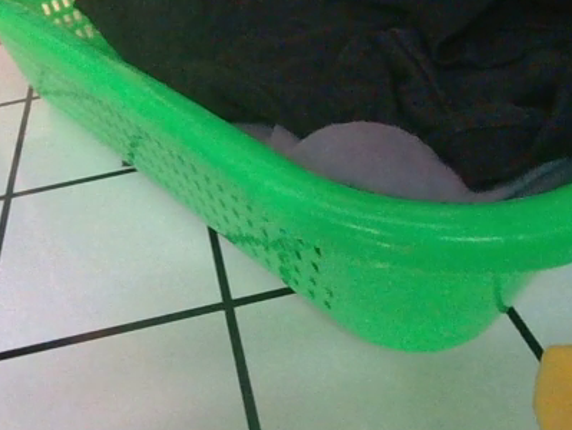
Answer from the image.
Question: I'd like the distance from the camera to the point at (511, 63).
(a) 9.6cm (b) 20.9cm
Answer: (b) 20.9cm

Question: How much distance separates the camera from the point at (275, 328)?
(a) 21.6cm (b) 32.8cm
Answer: (a) 21.6cm

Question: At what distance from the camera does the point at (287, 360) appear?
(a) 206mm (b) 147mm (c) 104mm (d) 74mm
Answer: (a) 206mm

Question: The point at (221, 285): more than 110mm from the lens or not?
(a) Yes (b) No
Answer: (a) Yes

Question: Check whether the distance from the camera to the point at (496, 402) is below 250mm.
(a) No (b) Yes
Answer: (b) Yes

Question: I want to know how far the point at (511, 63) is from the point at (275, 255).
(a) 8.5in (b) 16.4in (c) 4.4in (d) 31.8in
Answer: (c) 4.4in

